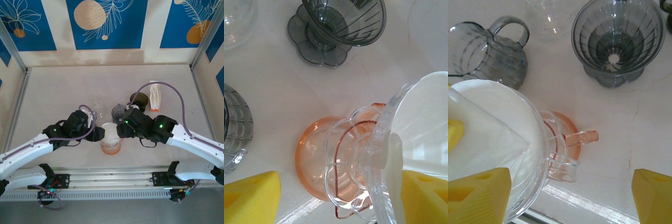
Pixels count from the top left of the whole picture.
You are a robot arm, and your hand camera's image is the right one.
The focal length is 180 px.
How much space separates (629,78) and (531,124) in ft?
0.637

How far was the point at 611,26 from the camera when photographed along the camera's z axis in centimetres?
24.7

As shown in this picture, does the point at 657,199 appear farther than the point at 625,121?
No

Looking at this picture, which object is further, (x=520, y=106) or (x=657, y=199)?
(x=520, y=106)

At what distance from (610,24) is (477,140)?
0.218 metres

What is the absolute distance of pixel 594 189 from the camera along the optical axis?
0.890 feet

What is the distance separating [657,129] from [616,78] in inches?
3.73

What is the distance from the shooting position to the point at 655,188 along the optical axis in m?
0.069

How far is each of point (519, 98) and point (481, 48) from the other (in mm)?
241

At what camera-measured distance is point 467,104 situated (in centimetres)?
14.3

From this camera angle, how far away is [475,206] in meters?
0.064

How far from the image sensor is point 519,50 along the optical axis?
298 mm

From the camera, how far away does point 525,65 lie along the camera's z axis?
30.4 centimetres

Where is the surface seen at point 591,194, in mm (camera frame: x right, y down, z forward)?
(48, 123, 272)

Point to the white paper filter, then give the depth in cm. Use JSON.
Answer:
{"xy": [485, 126], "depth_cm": 14.1}

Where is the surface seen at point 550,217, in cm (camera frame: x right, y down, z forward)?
(-1.5, 16.4, 28.4)

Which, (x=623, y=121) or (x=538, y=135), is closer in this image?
(x=538, y=135)

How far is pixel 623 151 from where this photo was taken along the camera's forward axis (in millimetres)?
267
